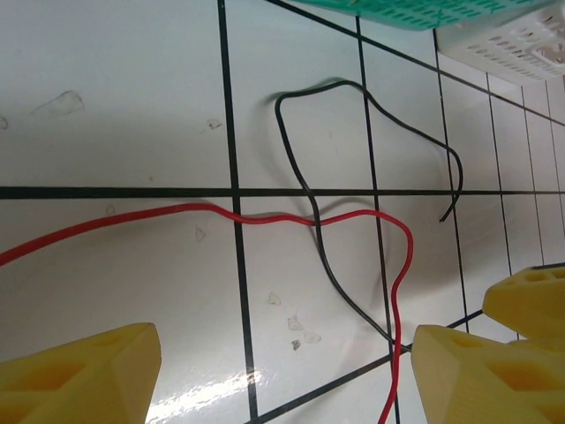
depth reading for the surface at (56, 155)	11.4 cm
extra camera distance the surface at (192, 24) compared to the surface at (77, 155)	3.1 cm
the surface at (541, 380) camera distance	6.9 cm
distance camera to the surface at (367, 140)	21.6 cm
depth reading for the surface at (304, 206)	17.8 cm
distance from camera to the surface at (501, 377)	7.1 cm
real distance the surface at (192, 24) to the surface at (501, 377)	16.2 cm
